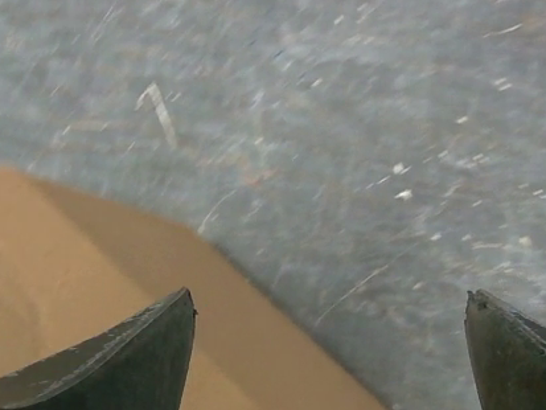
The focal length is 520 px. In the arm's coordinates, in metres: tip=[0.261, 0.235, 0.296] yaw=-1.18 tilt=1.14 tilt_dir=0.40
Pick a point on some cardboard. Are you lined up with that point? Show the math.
Cardboard: pixel (50, 279)
Where the gripper would land, going straight down: (334, 351)
Gap right in the picture: about -0.100 m
Gap up in the picture: about 0.012 m
Picture right, in the arm's axes = (cos(yaw), sin(yaw)) = (cos(-1.18), sin(-1.18)) = (0.381, -0.925)
Picture up, in the arm's axes = (-sin(yaw), cos(yaw)) = (0.925, 0.381)
Move = gap right * picture right + gap up * picture up = -0.100 * (0.381, -0.925) + 0.012 * (0.925, 0.381) = (-0.027, 0.097) m
Target = tip + move = (0.261, 0.235) + (-0.027, 0.097) = (0.234, 0.332) m
Distance to move = sqrt((-0.027)^2 + 0.097^2) = 0.101 m
Lined up (within 0.02 m)? 0.101 >= 0.02, so no
